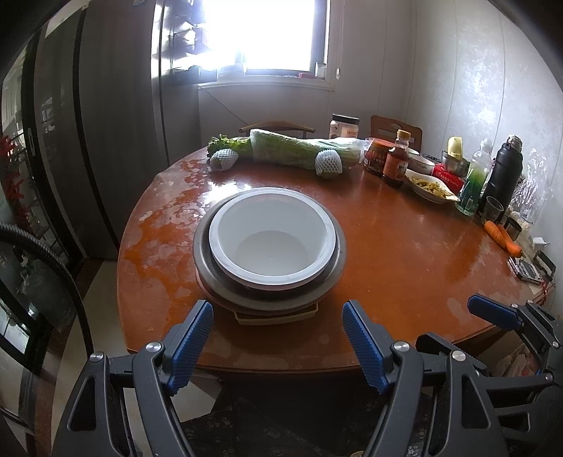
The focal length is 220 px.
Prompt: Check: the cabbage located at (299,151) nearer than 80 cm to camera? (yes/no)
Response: yes

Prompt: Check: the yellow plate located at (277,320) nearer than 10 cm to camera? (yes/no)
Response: no

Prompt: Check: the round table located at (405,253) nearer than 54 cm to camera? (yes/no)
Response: yes

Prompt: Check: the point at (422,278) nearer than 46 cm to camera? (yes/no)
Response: yes

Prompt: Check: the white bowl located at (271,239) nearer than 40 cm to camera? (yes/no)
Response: yes

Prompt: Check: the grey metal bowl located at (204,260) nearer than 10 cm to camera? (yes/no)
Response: no

